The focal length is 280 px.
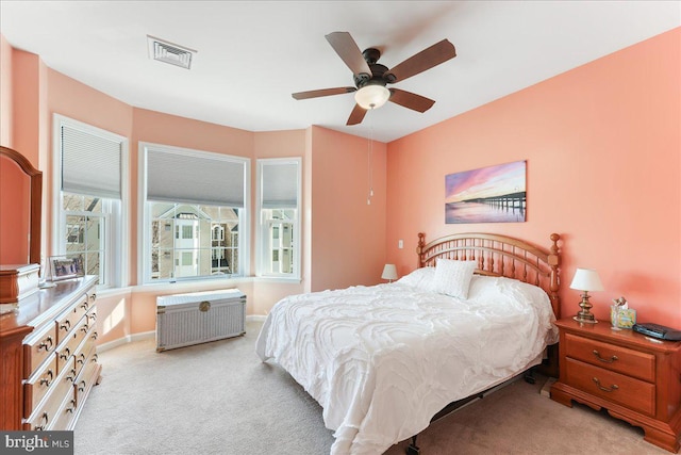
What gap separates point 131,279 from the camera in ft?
11.5

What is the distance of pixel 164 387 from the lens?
249cm

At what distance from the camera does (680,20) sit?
2.03 metres

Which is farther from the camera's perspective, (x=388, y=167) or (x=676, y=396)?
(x=388, y=167)

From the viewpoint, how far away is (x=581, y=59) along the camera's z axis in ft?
8.18

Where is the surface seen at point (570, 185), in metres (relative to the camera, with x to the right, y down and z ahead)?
(2.17, -0.39, 2.67)

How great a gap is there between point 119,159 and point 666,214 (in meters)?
5.34

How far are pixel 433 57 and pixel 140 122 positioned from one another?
11.7 feet

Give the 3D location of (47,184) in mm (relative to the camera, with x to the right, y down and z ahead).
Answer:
(-2800, -407, 2717)

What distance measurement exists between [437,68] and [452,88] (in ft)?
1.60

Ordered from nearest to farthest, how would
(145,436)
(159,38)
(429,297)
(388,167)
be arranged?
1. (145,436)
2. (159,38)
3. (429,297)
4. (388,167)

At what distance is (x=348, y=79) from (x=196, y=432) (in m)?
3.18

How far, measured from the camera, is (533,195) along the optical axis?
2.94 metres

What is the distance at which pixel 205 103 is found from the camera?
3.41 meters

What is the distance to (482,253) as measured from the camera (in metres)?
3.36

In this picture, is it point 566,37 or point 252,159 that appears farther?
point 252,159

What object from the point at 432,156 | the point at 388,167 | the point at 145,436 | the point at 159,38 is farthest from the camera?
the point at 388,167

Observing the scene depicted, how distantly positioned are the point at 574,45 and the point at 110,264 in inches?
202

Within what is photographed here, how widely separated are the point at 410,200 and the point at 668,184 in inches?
104

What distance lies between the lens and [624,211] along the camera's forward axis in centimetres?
235

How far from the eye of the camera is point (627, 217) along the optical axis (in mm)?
2334

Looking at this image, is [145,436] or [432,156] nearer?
[145,436]

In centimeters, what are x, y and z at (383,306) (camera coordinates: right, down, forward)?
(39, 71, 256)
